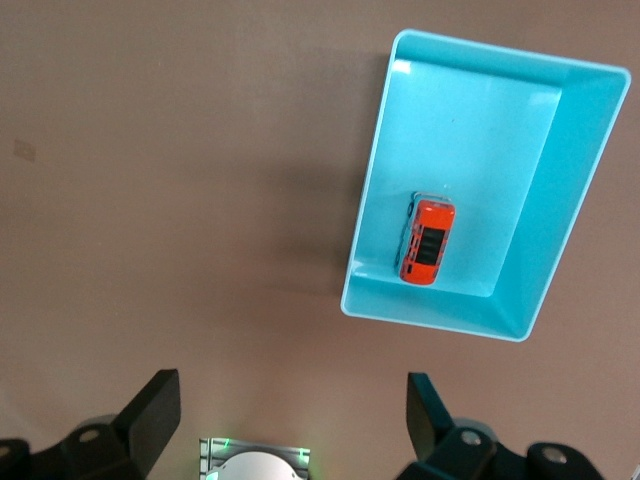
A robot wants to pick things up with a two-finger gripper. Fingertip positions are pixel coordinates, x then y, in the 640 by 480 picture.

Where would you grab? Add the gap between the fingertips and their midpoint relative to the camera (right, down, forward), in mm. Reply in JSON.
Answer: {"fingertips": [[398, 233], [447, 244]], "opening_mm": 69, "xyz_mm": [135, -4, 517]}

